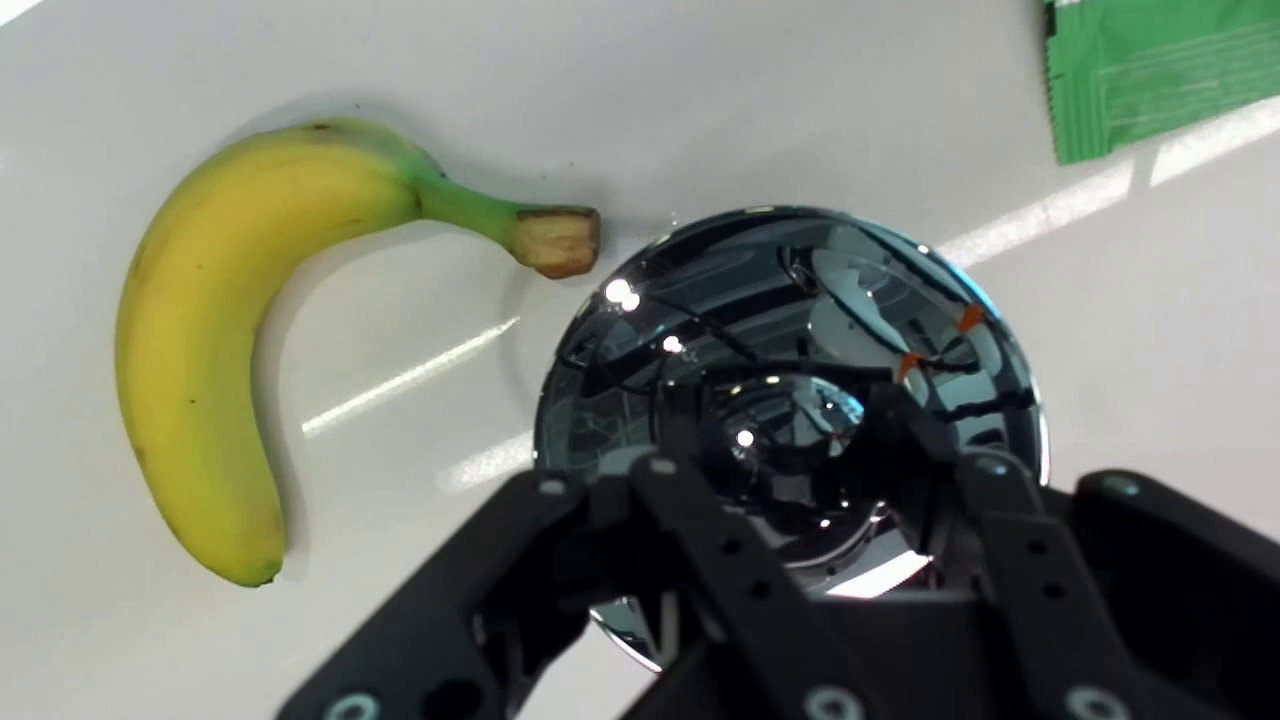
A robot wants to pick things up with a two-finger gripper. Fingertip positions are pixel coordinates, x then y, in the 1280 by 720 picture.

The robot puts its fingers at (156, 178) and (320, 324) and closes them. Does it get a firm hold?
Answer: Yes

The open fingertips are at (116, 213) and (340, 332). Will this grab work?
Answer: Yes

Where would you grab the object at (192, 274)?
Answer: [[177, 170], [317, 304]]

